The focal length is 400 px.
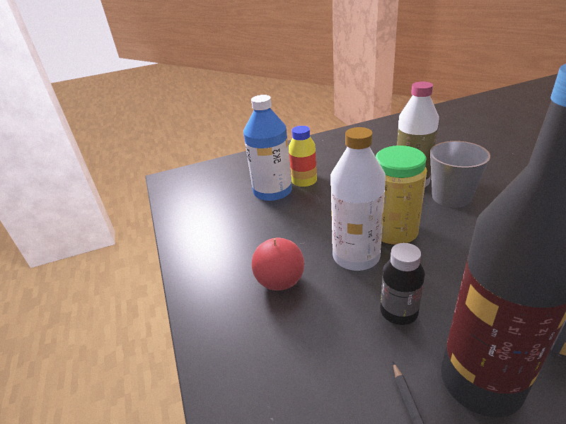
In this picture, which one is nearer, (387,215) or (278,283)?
(278,283)

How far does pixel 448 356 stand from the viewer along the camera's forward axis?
1.223 ft

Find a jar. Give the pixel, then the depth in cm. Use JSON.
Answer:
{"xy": [402, 192], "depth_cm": 50.4}

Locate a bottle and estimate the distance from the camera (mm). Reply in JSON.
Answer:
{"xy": [357, 203], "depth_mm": 466}

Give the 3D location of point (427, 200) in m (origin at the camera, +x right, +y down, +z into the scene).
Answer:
(0.233, -0.019, 0.642)

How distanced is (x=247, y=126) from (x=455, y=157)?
33.7 centimetres

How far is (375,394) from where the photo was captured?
390 mm

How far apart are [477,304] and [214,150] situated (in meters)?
2.375

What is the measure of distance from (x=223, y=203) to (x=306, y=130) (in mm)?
190

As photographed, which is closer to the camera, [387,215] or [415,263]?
[415,263]

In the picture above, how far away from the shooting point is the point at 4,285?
5.561ft

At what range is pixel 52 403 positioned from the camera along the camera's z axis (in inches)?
48.44

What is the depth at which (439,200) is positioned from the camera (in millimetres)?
627

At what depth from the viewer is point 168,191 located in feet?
2.428

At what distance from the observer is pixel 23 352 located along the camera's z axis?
1400 millimetres

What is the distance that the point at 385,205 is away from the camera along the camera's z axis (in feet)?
1.725

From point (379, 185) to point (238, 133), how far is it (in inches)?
93.38

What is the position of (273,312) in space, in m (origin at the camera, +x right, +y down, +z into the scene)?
(-0.012, 0.123, 0.485)

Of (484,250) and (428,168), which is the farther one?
(428,168)
